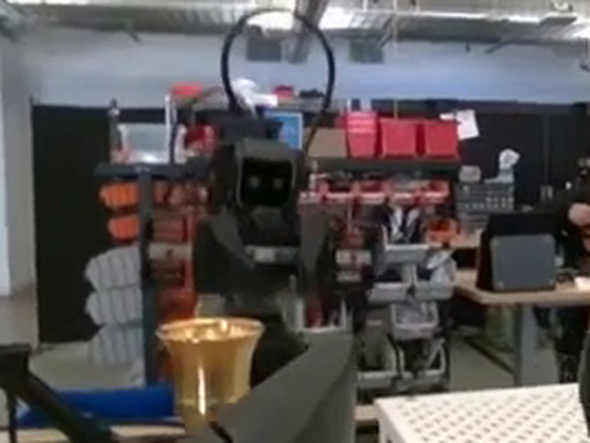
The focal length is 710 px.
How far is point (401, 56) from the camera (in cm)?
485.7
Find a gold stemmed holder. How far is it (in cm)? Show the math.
Pixel: (208, 344)
Endpoints: (172, 379), (249, 361)
Apparent size = √((249 - 172)² + (379 - 361)²) = 79 px
Physical size ≈ 2.4 cm
Depth = focal length · physical size / apparent size = 710 · 2.4 / 79 = 21.6 cm
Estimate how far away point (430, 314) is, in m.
2.37
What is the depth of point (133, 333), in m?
2.68
